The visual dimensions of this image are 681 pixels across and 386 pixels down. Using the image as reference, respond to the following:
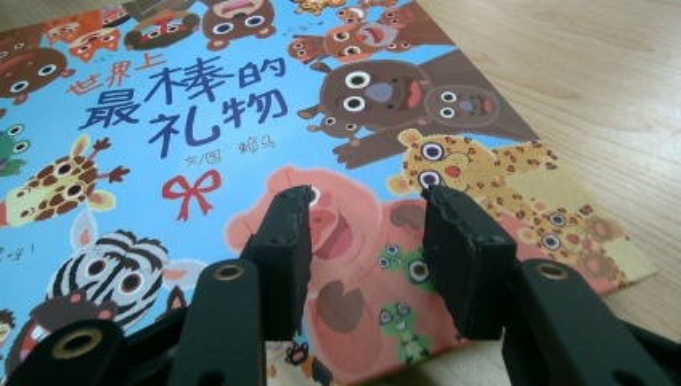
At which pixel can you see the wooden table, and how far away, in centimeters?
[593,73], 18.0 centimeters

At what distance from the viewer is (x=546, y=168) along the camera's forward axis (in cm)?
12.3

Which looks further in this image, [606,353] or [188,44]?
[188,44]

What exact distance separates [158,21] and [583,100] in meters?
0.240

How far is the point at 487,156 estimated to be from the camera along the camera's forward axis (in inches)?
5.06

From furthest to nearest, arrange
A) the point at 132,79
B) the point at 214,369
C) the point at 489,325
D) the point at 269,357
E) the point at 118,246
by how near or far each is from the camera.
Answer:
the point at 132,79, the point at 118,246, the point at 269,357, the point at 489,325, the point at 214,369

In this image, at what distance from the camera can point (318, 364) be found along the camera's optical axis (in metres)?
0.095

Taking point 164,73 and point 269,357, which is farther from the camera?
point 164,73

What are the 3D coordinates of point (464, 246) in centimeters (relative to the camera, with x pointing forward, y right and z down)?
(7.1, 2.5, 1.1)

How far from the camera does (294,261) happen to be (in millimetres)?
71

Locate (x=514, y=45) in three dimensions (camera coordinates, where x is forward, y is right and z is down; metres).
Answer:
(0.199, 0.100, -0.084)

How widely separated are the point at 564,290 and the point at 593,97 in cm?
15.3

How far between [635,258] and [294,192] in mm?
102

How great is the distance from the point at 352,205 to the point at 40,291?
0.107 metres

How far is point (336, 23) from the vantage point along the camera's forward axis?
0.621 feet

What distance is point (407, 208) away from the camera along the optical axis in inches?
4.71

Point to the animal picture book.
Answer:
(241, 121)

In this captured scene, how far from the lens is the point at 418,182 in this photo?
0.410 ft

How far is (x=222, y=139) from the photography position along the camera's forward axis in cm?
14.7
